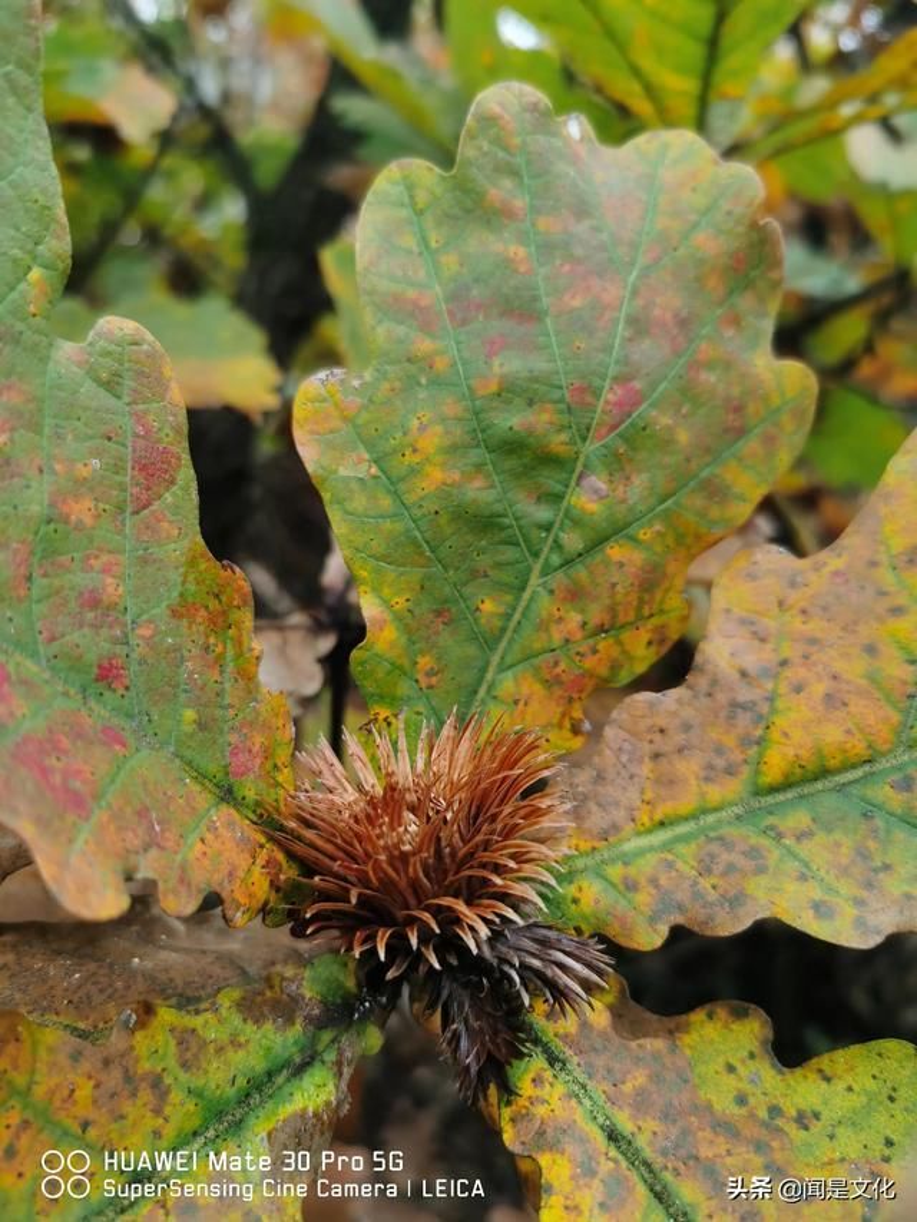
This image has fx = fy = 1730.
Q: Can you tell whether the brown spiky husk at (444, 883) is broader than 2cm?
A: Yes
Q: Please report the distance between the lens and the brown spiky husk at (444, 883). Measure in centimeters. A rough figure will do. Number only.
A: 23
